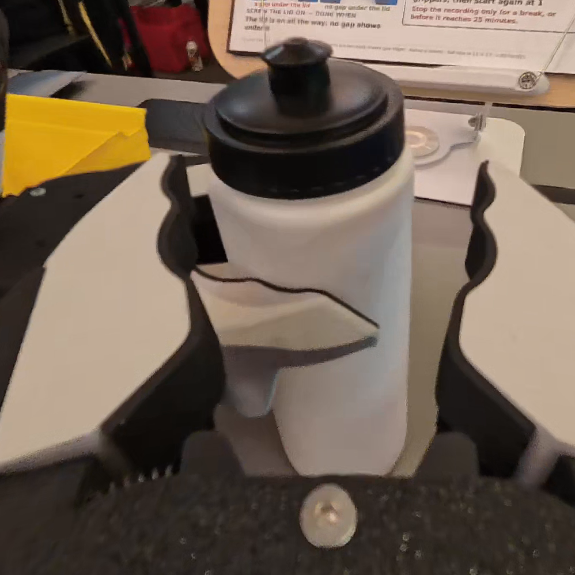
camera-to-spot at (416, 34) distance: 30.9 cm
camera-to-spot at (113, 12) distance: 129.8 cm
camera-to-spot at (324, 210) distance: 13.2 cm
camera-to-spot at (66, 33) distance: 119.3 cm
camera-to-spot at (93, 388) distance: 7.3 cm
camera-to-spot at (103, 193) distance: 19.8 cm
